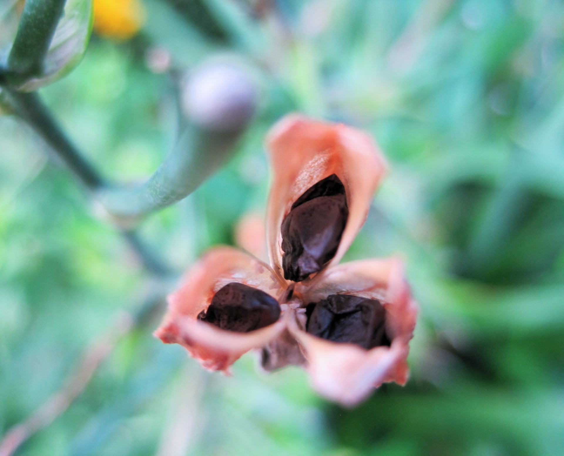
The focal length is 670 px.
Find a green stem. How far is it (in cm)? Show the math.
Location: (75, 164)
Opposite edges: (12, 91), (164, 274)
Size in the image = sqrt((164 - 12)^2 + (274 - 91)^2) = 238 px
Real size: about 1.7 cm
Distance from the camera = focal length * real size / size in the image = 670 * 1.7 / 238 = 4.8 cm
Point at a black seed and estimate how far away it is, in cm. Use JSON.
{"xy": [313, 228], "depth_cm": 4.1}
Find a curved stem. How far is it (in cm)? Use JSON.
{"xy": [173, 174], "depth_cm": 3.5}
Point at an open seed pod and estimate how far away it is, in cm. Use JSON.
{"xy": [299, 183], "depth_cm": 4.2}
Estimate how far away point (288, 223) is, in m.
0.042
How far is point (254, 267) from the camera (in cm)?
4.1
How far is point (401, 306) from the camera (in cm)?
3.5
